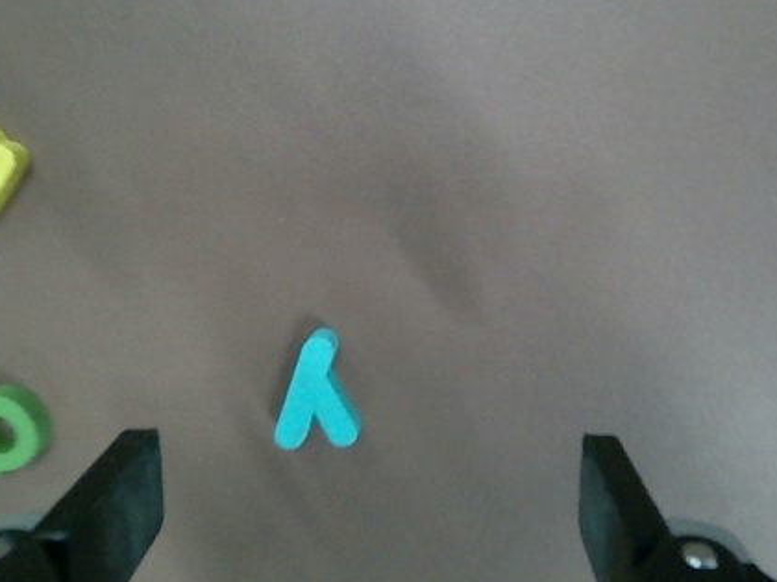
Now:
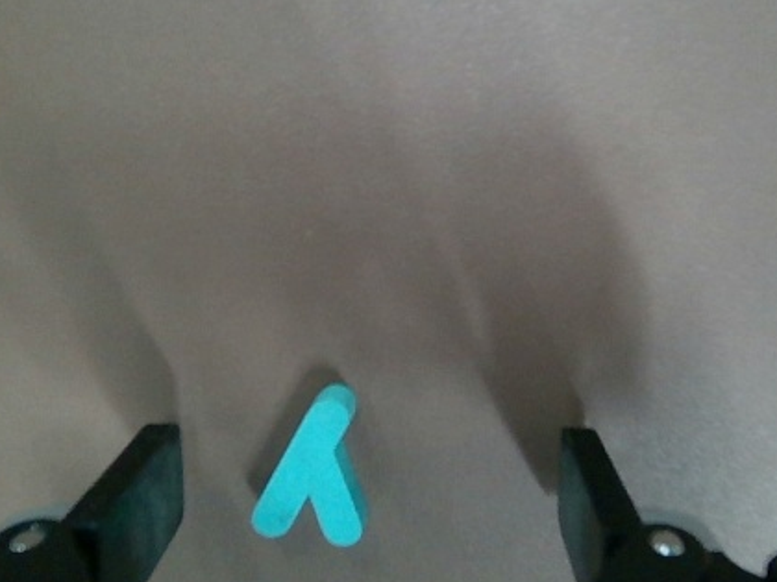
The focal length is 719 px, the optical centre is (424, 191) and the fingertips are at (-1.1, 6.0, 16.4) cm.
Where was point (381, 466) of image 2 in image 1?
[367, 381]
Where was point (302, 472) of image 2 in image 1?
[305, 395]
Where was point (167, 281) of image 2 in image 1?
[187, 273]
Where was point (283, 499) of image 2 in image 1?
[296, 419]
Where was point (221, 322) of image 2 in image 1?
[232, 296]
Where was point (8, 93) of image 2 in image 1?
[50, 155]
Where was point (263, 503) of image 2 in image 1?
[281, 424]
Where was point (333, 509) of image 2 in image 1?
[333, 419]
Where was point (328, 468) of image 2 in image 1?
[324, 389]
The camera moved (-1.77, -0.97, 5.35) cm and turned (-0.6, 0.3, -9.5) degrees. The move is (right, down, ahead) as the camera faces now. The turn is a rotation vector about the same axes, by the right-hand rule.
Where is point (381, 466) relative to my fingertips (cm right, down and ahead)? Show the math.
Match in image 1: (367, 381)
Lens distortion: small
Without the rotation = (367, 381) rotated by (0.6, -0.3, 9.5) degrees = (333, 361)
Disparity in y = 361 - 466 = -105 px
Pixels from centre = 361 - 191 = 170 px
Depth = (focal length * move down - pixels from centre * move ahead) / disparity = (719 * (-0.97) - 170 * 5.35) / (-105) = (-697.43 - 909.5) / (-105) = -1606.93 / (-105) = 15.3 cm
Right of the camera = (x - centre x) * depth / focal length = (381 - 424) * 15.3 / 719 = -0.9 cm
Down from the camera = (y - centre y) * depth / focal length = (466 - 191) * 15.3 / 719 = 5.9 cm
From the fingertips = (right, down, depth) - fingertips = (-0.9, 5.9, 15.3) - (-1.1, 6.0, 16.4) = (0.2, -0.1, -1.1) cm
If I closed now, would that point be between the fingertips? yes
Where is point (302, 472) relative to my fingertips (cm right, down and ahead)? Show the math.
Match in image 1: (305, 395)
Lens distortion: small
Without the rotation = (305, 395) rotated by (0.6, -0.3, 9.5) degrees = (270, 364)
Disparity in y = 364 - 472 = -108 px
Pixels from centre = 364 - 191 = 173 px
Depth = (focal length * move down - pixels from centre * move ahead) / disparity = (719 * (-0.97) - 173 * 5.35) / (-108) = (-697.43 - 925.55) / (-108) = -1622.98 / (-108) = 15.0 cm
Right of the camera = (x - centre x) * depth / focal length = (302 - 424) * 15.0 / 719 = -2.5 cm
Down from the camera = (y - centre y) * depth / focal length = (472 - 191) * 15.0 / 719 = 5.9 cm
From the fingertips = (right, down, depth) - fingertips = (-2.5, 5.9, 15.0) - (-1.1, 6.0, 16.4) = (-1.4, -0.1, -1.4) cm
If I closed now, would that point be between the fingertips? yes
